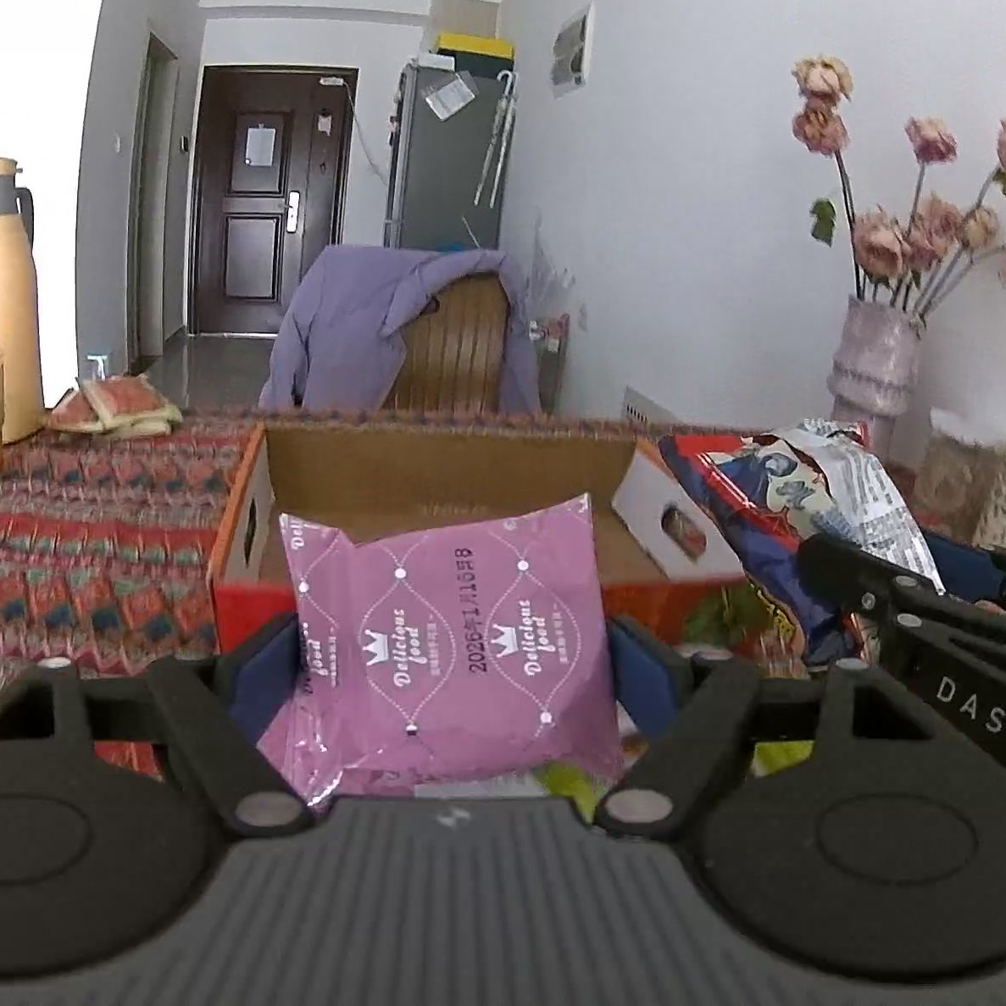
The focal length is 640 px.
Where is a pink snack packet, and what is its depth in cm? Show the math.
Location: (454, 652)
Opposite edges: (303, 659), (605, 633)
Size in pixels = √((605 − 303)² + (659 − 633)²) = 303 px
Real size ≈ 6.9 cm
Distance from the camera = focal length × real size ÷ size in pixels = 640 × 6.9 ÷ 303 = 14.6 cm
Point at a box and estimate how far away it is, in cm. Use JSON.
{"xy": [393, 475], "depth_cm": 52.4}
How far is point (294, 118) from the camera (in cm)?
407.0
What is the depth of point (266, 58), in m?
3.80
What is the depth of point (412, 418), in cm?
76.9
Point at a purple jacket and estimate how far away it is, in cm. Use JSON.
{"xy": [341, 346], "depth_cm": 126.9}
